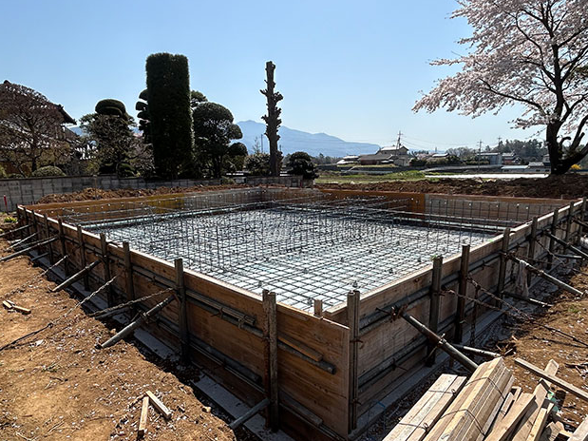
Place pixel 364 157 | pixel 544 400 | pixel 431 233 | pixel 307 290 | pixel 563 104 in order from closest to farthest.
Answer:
pixel 544 400 < pixel 307 290 < pixel 431 233 < pixel 563 104 < pixel 364 157

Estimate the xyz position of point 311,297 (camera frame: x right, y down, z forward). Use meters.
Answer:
(0.24, 1.13, 5.11)

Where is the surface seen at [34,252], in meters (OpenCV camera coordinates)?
(-8.18, 1.00, 10.57)

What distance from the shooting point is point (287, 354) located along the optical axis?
3730mm

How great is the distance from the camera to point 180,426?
332cm

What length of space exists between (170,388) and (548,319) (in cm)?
599

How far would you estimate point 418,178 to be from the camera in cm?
2522

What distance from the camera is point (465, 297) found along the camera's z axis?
17.6ft

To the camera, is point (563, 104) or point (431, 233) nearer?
point (431, 233)

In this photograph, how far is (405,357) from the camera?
4.65 meters

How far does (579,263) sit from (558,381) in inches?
275

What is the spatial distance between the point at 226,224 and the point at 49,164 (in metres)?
18.7

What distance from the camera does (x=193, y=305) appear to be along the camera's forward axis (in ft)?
15.8

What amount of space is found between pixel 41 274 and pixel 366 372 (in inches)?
302

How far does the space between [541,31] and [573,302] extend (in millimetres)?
14660

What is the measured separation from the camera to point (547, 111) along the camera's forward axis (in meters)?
17.4

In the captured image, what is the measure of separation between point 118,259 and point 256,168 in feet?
78.9

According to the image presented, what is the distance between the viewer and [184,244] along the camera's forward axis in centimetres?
820

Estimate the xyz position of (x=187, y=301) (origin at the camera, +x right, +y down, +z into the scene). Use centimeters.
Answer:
(-151, 115, 488)

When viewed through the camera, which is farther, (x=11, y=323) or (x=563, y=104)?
(x=563, y=104)

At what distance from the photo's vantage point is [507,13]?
15.8m

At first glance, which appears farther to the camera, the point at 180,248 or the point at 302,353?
the point at 180,248

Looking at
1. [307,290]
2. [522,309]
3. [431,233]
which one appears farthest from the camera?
[431,233]
